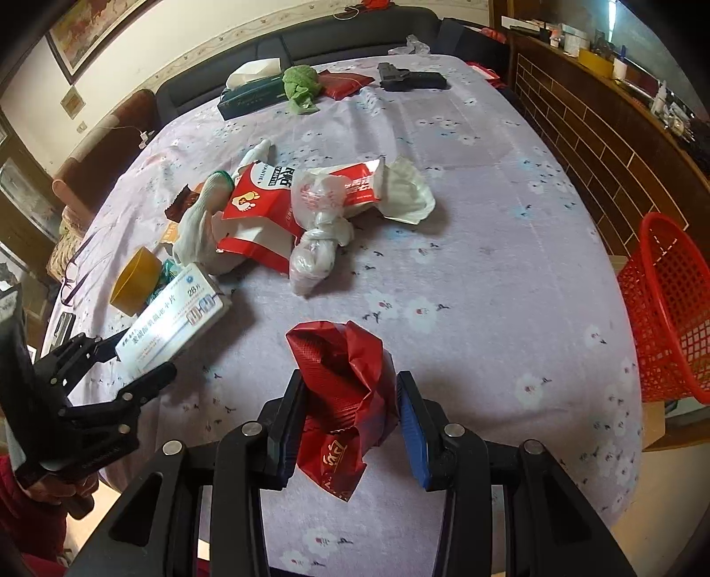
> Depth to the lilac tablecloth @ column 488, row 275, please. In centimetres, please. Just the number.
18.4
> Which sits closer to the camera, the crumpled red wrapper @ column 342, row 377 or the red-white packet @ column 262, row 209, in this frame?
crumpled red wrapper
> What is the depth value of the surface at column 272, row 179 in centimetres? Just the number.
20.2
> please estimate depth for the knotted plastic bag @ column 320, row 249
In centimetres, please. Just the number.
19.1
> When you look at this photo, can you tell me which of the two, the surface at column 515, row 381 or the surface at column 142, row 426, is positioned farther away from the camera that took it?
surface at column 142, row 426
